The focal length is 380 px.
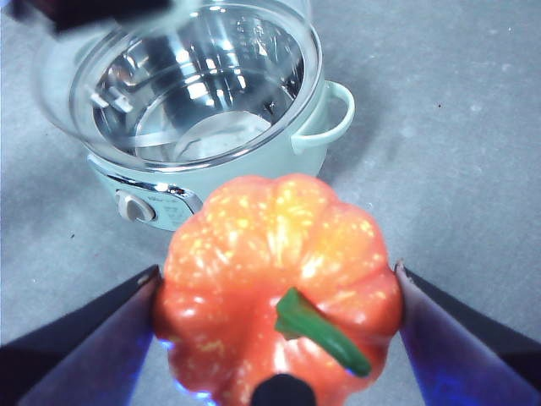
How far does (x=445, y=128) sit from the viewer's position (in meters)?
0.453

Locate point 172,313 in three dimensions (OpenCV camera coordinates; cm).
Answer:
(-3.0, 3.2, 10.8)

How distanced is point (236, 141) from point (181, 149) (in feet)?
0.223

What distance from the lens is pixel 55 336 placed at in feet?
0.271

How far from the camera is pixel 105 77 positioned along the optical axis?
395 millimetres

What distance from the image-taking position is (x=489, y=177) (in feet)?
1.353

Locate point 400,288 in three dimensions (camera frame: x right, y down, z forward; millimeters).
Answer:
(38, 27, 120)

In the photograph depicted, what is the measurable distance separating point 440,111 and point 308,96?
22.6 cm

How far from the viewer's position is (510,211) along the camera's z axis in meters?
0.389

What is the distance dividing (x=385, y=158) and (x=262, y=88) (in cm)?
16.8

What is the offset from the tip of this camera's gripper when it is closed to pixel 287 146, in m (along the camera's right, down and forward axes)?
(0.009, -0.072, 0.188)

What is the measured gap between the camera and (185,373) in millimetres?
107

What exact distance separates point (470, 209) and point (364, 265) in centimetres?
33.7

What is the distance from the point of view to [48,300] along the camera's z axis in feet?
1.318

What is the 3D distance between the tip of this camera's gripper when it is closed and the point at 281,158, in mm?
202

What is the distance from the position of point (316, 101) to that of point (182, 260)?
0.252 meters

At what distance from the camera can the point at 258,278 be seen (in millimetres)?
105

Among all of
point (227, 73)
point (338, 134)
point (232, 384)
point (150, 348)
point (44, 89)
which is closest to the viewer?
point (232, 384)

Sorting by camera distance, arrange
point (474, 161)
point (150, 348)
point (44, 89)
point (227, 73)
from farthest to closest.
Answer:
point (44, 89), point (227, 73), point (474, 161), point (150, 348)

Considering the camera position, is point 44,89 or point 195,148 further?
point 44,89

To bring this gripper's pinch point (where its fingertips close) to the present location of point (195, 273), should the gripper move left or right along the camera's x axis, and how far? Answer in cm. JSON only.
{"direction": "left", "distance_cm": 2.3}

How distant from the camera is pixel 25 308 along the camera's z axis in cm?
40.0

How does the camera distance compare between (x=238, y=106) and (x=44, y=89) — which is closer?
(x=238, y=106)

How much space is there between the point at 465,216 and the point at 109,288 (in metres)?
0.377

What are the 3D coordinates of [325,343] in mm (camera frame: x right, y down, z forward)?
(11, 33, 90)

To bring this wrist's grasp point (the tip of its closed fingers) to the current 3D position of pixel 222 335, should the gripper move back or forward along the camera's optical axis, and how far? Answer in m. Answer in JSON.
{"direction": "back", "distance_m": 0.028}

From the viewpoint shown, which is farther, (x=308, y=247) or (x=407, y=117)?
(x=407, y=117)
